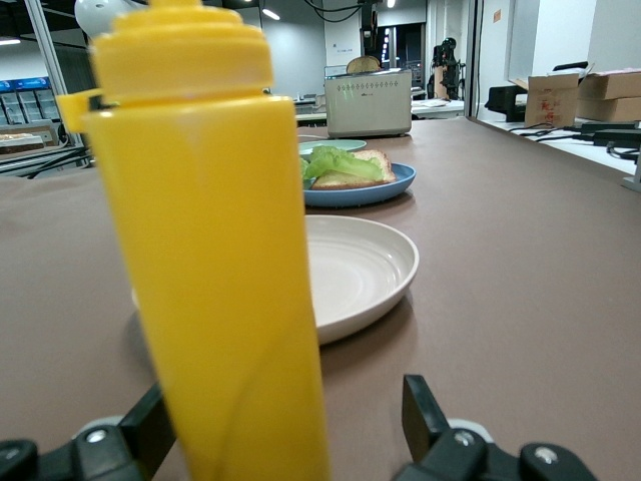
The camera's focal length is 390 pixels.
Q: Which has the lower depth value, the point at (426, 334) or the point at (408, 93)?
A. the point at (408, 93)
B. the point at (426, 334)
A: B. the point at (426, 334)
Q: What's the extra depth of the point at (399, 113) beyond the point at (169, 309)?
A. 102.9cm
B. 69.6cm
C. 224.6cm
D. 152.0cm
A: A. 102.9cm
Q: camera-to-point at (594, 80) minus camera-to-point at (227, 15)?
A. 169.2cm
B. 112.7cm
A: B. 112.7cm
